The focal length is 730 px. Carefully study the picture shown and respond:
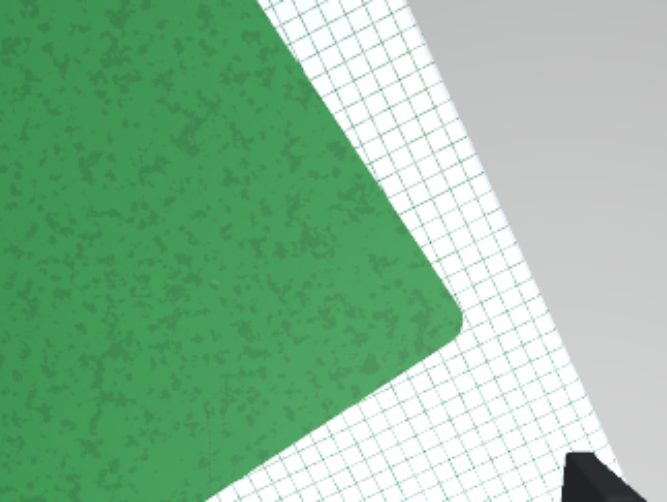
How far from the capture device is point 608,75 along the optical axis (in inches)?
39.67

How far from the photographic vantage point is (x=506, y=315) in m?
0.314

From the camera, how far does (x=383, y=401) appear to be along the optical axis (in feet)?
1.024

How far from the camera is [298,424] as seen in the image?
0.309m

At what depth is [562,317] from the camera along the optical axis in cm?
103.6

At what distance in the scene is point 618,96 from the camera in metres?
1.012
